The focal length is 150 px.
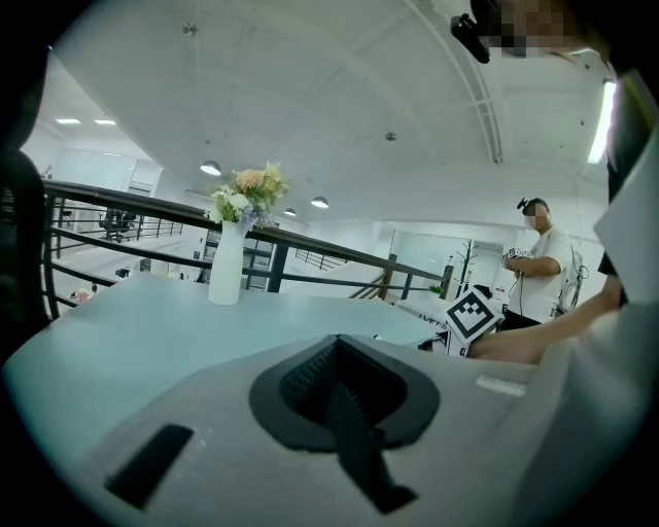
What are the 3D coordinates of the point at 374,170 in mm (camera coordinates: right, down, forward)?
(1081, -2390, 3715)

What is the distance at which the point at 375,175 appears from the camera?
3939 millimetres

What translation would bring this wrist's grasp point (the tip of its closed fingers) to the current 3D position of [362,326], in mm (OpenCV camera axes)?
(94, 179, 400)

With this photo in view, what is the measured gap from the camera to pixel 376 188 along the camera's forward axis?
411.7 cm

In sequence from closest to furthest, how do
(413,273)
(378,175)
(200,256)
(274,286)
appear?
(274,286), (413,273), (378,175), (200,256)

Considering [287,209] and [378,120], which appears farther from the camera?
[287,209]

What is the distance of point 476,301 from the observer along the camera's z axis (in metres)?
0.177

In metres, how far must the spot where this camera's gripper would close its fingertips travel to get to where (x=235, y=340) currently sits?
0.291

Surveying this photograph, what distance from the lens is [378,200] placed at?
13.179 ft

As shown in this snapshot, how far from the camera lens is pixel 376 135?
8.540 ft

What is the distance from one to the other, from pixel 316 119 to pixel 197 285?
3.572 m

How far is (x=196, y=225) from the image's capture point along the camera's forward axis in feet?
1.757

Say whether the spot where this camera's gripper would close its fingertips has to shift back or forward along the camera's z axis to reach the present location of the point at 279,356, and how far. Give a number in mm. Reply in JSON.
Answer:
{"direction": "back", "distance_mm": 39}

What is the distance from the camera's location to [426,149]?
8.299 ft

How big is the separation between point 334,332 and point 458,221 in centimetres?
344.9

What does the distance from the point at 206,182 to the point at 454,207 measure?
7241mm

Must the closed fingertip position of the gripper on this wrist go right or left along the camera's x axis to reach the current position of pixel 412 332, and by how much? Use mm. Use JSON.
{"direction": "right", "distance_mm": 297}

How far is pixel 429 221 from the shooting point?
3.054 m

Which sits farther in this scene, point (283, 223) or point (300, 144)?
point (283, 223)

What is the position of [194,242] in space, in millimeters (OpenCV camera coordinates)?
(-5333, -679, 4740)

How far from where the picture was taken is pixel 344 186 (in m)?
4.697

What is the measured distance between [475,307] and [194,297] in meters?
0.640

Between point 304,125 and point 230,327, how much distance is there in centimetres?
383.7

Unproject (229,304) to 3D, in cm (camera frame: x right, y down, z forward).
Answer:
(-30.7, 13.0, 39.7)

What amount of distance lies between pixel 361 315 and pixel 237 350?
0.487 metres

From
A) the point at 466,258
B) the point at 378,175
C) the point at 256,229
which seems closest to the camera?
the point at 256,229

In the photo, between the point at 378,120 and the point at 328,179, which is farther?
the point at 328,179
